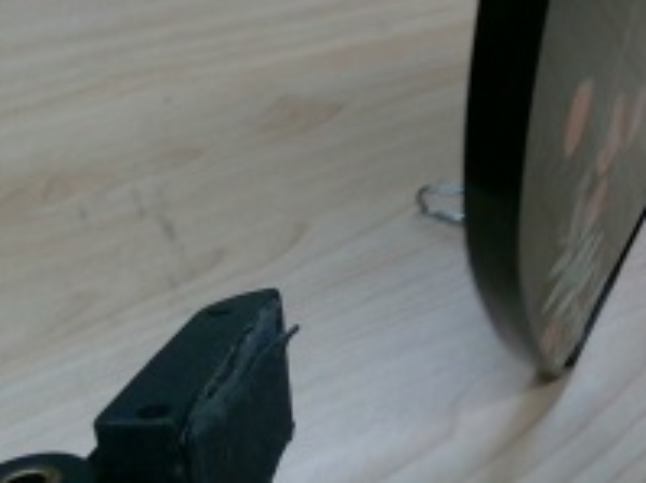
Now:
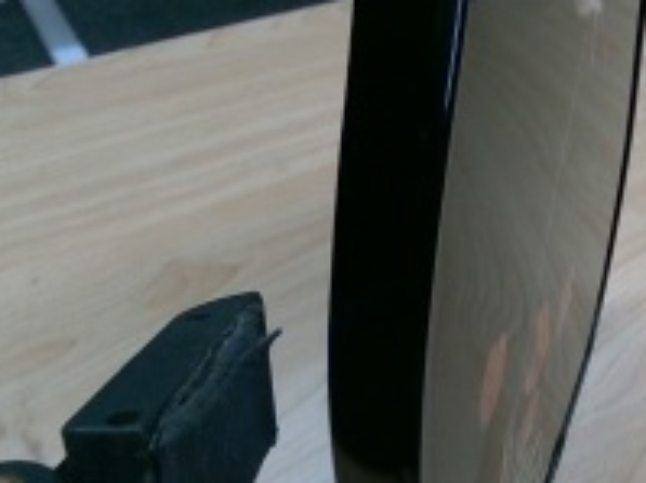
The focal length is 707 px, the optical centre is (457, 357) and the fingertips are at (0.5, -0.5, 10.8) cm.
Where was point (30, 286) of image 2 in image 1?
[164, 104]
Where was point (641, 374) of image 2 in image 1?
out of view
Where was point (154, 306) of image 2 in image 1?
[267, 130]
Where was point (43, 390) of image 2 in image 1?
[176, 186]
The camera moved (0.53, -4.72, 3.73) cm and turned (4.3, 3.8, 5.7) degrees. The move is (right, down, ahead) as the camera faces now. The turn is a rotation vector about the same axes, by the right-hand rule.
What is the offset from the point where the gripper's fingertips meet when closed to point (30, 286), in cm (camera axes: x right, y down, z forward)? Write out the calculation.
Match in image 1: (164, 104)
Lens distortion: small
Corrected for the turn = (164, 104) rotated by (-4.3, -3.8, -5.7) degrees = (93, 188)
Parallax in y = 188 − 286 = -98 px
Pixels from centre = 188 − 357 = -169 px
Depth = (focal length × move down − pixels from centre × move ahead) ÷ parallax = (707 × (-4.72) − (-169) × 3.73) ÷ (-98) = (-3337.04 − (-630.37)) ÷ (-98) = -2706.67 ÷ (-98) = 27.6 cm
Right of the camera ≈ -16.8 cm
Down from the camera ≈ -2.8 cm
Offset = (right, down, depth) − fingertips = (-16.8, -2.8, 27.6) − (0.5, -0.5, 10.8) = (-17.3, -2.3, 16.8) cm
Would the fingertips close on that exact spot? no
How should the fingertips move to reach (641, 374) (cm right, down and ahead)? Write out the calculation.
Match in image 1: out of view, so can't triangulate
Depth by eye ≈ 27.4 cm
Right of the camera = (x − centre x) × depth ÷ focal length = (641 − 457) × 27.4 ÷ 707 = 7.1 cm
Down from the camera = (y − centre y) × depth ÷ focal length = (374 − 357) × 27.4 ÷ 707 = 0.7 cm
Offset = (right, down, depth) − fingertips = (7.1, 0.7, 27.4) − (0.5, -0.5, 10.8) = (6.6, 1.2, 16.6) cm
Would the fingertips close on that exact spot? no
